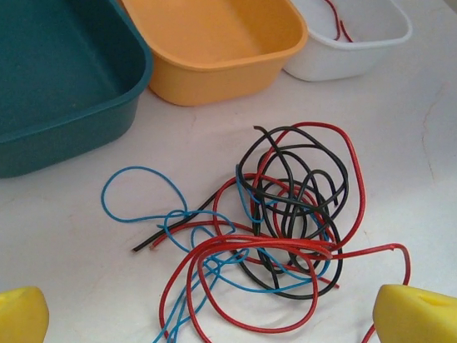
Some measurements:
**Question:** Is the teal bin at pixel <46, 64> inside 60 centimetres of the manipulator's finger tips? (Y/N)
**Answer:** Y

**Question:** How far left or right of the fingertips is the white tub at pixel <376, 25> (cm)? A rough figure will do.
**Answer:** 21 right

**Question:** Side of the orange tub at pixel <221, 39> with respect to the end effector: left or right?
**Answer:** right

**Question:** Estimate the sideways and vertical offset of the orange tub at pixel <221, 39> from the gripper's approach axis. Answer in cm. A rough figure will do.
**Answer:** 2 right, then 6 up

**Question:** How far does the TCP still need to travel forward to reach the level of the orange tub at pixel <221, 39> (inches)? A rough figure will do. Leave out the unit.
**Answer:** 13

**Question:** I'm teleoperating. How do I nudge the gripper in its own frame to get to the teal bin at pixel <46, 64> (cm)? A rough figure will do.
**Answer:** 15 left, then 4 up, then 24 forward

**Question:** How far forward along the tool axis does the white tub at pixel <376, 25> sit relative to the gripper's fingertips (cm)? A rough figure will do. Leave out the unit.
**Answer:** 38

